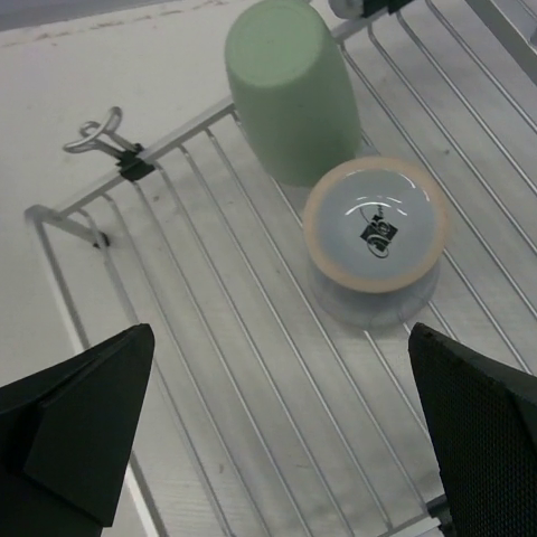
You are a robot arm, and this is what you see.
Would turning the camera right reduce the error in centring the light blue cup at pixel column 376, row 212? yes
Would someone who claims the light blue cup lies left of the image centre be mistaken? yes
